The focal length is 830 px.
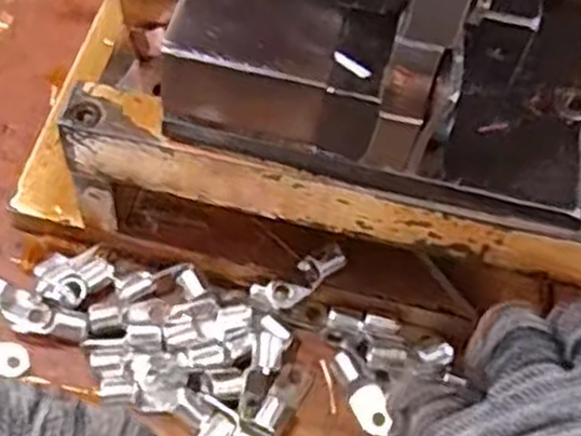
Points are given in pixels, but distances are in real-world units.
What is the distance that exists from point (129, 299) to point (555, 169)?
163mm

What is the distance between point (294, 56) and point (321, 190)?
51 mm

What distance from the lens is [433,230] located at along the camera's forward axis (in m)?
0.273

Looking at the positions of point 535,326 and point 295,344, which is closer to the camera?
point 535,326

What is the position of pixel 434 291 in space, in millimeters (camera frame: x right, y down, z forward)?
(55, 29, 333)

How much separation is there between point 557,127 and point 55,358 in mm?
194

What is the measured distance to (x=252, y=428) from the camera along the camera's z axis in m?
0.298

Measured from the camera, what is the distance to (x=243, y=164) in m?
0.266

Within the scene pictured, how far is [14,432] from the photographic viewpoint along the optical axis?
7.10 inches

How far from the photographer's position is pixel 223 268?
0.328 meters

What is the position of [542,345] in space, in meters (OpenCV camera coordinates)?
(0.071, 0.036, 0.247)

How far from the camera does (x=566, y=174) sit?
0.260 meters

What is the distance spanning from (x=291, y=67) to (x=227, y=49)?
0.062 ft

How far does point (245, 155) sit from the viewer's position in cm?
26.5

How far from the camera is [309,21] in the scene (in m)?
0.242

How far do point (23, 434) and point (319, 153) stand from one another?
12.2 centimetres

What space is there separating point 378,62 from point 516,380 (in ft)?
0.318

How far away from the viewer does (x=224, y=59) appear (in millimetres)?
233

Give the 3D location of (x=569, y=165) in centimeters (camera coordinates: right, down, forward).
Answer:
(8.4, -1.6, 26.1)
